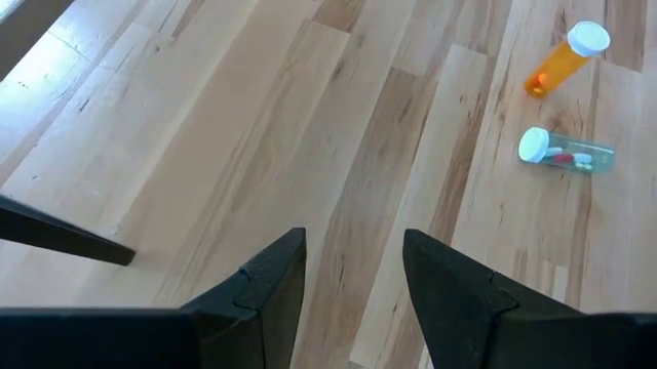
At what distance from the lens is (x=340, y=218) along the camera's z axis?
0.241 m

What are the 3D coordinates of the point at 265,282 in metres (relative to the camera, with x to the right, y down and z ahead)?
(-0.013, 0.020, 0.068)

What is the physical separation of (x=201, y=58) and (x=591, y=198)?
13.21 inches

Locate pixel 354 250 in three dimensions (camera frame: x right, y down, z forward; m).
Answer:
(0.017, 0.045, 0.235)

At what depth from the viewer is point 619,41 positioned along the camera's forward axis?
0.316 metres

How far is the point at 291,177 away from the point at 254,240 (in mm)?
53

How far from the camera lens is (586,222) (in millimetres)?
253

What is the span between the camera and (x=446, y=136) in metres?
0.269

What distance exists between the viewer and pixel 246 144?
0.255 metres

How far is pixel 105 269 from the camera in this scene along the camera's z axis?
0.717 feet

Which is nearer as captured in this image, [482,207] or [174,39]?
[482,207]

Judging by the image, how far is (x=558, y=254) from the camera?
0.799 ft

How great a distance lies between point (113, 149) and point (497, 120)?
30.5 cm

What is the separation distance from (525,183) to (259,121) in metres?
0.215

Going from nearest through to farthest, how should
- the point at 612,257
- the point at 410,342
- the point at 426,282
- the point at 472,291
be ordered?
the point at 472,291 < the point at 426,282 < the point at 410,342 < the point at 612,257

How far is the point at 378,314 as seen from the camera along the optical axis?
222 mm

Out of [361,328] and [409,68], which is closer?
[361,328]

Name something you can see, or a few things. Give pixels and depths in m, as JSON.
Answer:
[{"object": "orange bottle", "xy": [565, 59], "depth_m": 0.248}]
